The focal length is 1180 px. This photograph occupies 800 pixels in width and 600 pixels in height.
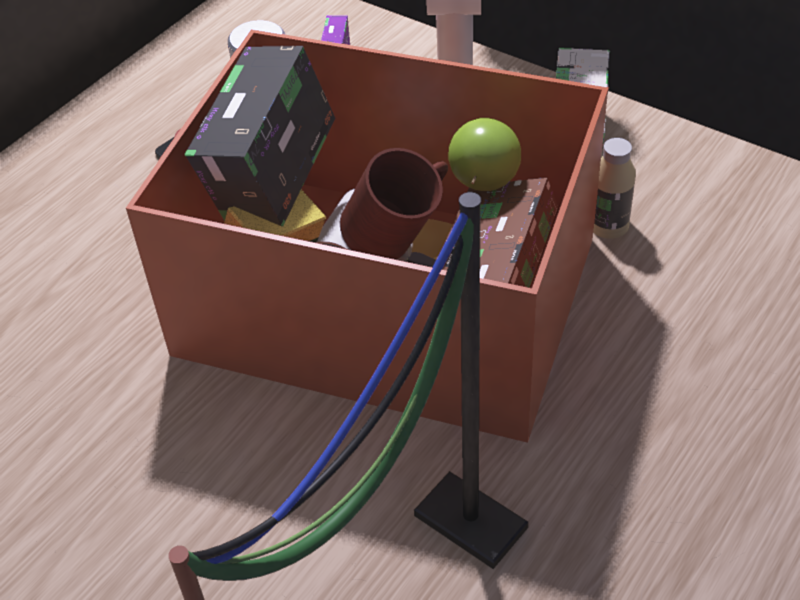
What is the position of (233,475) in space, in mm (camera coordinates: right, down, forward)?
(-166, 174, 1178)

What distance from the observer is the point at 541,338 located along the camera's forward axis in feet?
3.676

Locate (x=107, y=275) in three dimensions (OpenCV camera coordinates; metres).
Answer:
(-0.339, -0.028, 1.374)

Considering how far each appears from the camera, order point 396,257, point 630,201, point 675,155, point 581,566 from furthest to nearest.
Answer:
point 675,155 → point 630,201 → point 396,257 → point 581,566

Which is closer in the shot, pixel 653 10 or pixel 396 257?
pixel 396 257

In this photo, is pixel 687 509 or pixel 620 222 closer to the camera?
pixel 687 509

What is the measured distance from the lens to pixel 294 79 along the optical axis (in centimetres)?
118.1

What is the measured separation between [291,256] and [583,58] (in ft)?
1.788

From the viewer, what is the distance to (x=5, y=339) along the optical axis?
131.4cm

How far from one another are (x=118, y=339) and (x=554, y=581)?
547 mm

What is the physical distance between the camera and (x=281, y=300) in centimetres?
115.0

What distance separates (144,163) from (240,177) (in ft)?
1.346

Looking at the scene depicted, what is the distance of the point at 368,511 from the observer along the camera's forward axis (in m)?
1.143

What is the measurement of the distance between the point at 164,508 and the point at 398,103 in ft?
1.656

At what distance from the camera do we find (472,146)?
1187 millimetres

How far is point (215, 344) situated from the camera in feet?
4.075

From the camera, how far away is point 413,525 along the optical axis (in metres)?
1.130
